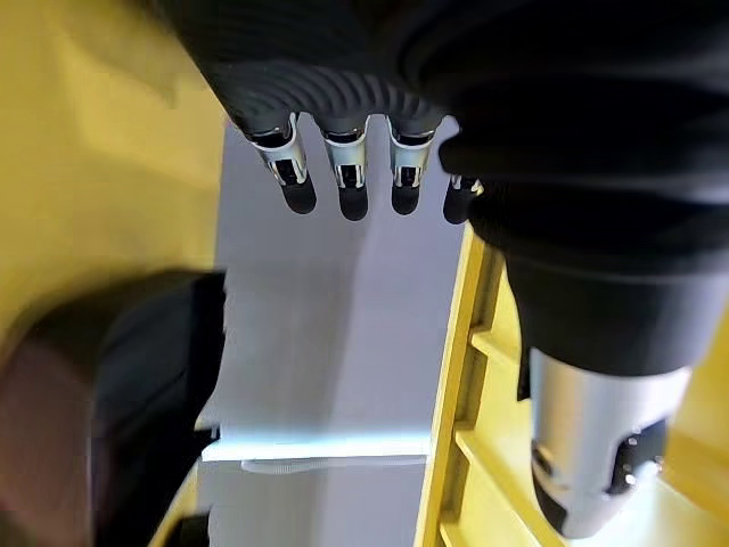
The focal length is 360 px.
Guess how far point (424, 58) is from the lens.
0.065 meters
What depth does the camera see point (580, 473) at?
0.071 meters
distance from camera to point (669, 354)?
0.061 meters
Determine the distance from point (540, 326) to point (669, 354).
0.020 meters
